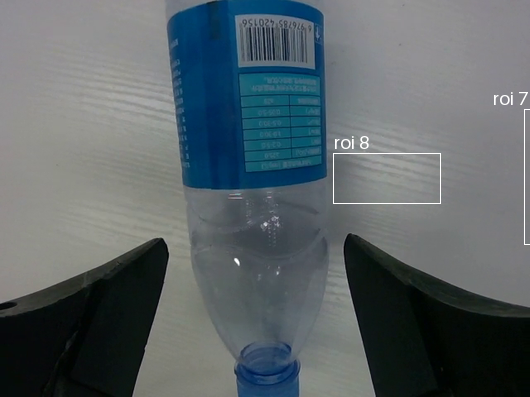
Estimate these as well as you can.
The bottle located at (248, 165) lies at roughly 4 in from the camera.
